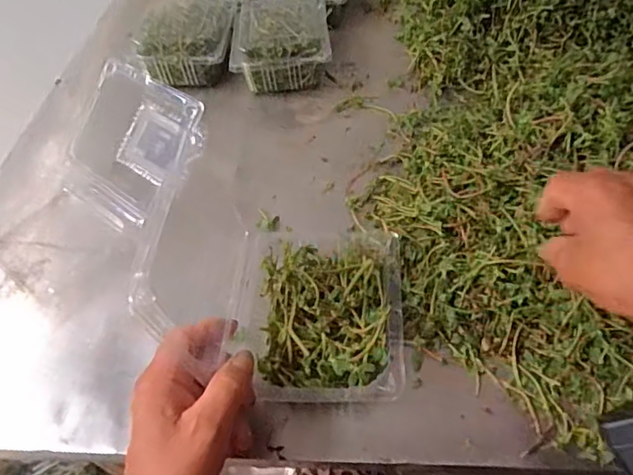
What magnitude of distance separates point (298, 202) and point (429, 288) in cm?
15.7

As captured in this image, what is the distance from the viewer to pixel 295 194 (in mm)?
495

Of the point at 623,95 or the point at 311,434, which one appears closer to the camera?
the point at 311,434

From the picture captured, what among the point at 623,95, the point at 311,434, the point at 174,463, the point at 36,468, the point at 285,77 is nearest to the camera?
the point at 174,463

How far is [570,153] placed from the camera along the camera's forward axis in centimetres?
44.1

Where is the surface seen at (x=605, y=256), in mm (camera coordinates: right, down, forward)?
(152, 10, 265)

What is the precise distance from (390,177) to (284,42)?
21.4 cm

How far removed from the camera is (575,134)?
1.441 ft

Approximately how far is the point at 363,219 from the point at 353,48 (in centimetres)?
30.8

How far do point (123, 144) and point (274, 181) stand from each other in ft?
0.54

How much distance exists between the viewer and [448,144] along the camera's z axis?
1.661 feet

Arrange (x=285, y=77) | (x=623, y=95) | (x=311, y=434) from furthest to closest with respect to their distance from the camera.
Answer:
(x=285, y=77) → (x=623, y=95) → (x=311, y=434)

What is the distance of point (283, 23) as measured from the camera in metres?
0.59

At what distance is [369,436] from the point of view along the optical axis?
348 mm

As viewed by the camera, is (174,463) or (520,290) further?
(520,290)

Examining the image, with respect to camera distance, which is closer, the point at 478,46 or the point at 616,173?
the point at 616,173

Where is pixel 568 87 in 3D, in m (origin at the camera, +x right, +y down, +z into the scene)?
(0.238, -0.142, 0.476)

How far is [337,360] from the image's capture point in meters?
0.35

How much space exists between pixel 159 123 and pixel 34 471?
582 millimetres

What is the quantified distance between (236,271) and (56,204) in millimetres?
195

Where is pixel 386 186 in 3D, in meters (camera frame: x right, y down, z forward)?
(0.067, -0.049, 0.481)

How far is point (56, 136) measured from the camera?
1.981 ft

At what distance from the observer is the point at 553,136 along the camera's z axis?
446 millimetres
